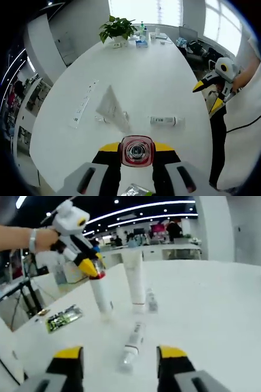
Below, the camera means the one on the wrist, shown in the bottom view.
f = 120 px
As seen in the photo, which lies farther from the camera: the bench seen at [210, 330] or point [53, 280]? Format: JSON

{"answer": "point [53, 280]"}

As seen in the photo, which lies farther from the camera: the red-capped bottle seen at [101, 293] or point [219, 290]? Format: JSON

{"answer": "point [219, 290]"}

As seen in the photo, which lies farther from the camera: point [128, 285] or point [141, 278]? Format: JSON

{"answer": "point [128, 285]"}

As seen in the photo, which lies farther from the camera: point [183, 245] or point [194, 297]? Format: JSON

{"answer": "point [183, 245]"}

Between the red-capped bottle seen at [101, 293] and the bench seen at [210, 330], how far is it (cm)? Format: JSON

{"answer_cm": 29.6}

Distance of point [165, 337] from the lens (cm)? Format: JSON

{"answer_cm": 25.8}

